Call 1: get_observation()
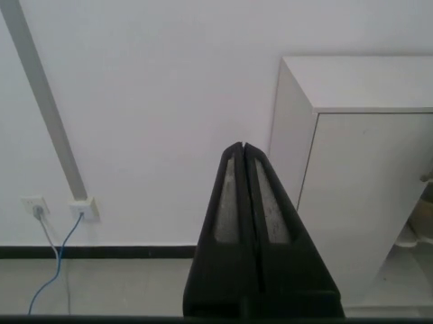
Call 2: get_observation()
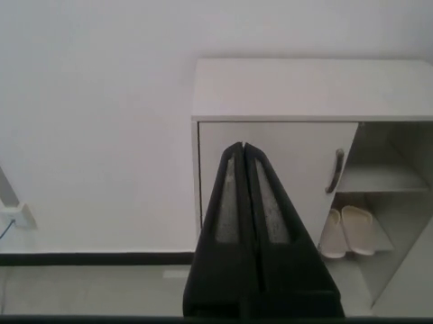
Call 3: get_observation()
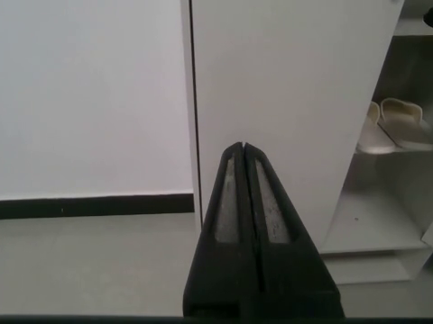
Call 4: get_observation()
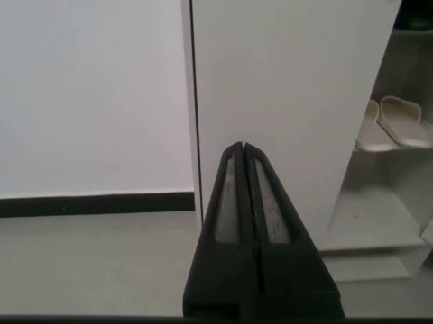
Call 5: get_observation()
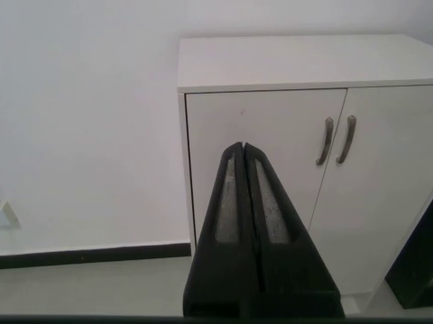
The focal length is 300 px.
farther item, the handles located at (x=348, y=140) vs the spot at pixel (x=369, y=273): The spot at pixel (x=369, y=273).
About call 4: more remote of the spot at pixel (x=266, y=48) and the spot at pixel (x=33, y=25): The spot at pixel (x=33, y=25).
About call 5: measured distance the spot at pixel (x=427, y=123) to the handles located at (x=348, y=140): 12.9 cm.
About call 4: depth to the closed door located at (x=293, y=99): 37.0 cm.
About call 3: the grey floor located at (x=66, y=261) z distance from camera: 69.4 cm.
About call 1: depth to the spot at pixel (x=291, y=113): 53.5 cm.
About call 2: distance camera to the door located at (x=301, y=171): 45.2 cm.
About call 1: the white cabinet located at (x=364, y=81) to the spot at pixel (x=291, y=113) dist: 12.8 cm.
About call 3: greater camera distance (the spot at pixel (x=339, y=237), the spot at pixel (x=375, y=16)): The spot at pixel (x=339, y=237).
